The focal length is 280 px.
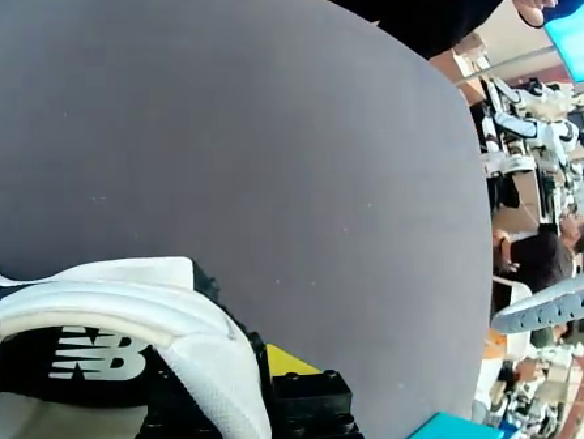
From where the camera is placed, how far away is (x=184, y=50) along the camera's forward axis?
0.623 feet

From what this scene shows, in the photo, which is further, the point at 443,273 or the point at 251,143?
the point at 443,273

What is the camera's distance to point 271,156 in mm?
219

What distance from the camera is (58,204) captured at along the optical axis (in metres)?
0.130

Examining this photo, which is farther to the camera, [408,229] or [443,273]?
[443,273]

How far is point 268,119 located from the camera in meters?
0.223

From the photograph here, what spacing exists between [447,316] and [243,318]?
33.3cm

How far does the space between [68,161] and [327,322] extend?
0.240m

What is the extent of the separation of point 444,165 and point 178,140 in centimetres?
39.3

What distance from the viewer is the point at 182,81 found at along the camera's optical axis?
0.611ft

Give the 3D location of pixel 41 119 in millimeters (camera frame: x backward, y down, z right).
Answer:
(-125, -77, -171)

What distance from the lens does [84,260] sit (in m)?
0.136

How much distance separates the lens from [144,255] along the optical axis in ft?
0.521

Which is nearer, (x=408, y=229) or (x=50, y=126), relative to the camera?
(x=50, y=126)

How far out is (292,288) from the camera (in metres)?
0.215

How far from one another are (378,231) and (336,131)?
0.109 meters

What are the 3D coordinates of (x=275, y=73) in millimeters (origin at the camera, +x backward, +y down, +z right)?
(-234, -137, -11)

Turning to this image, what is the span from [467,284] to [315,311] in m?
0.345

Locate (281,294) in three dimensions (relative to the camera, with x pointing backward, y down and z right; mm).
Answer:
(-209, 58, -7)

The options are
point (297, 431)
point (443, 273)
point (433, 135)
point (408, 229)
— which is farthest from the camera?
point (433, 135)

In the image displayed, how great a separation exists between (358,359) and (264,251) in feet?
0.503

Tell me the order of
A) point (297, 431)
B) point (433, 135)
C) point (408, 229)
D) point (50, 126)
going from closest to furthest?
1. point (297, 431)
2. point (50, 126)
3. point (408, 229)
4. point (433, 135)

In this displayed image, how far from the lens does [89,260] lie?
139mm
